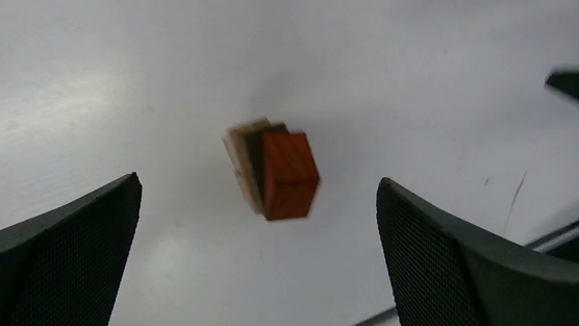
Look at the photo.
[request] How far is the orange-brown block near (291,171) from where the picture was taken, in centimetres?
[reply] Relative to the camera, the orange-brown block near (291,171) sits at a depth of 25.3 centimetres.
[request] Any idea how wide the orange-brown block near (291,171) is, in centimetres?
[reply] Width-wise, the orange-brown block near (291,171) comes in at 3.4 centimetres.
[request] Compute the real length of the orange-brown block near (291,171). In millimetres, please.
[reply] Measured end to end, the orange-brown block near (291,171) is approximately 57 millimetres.
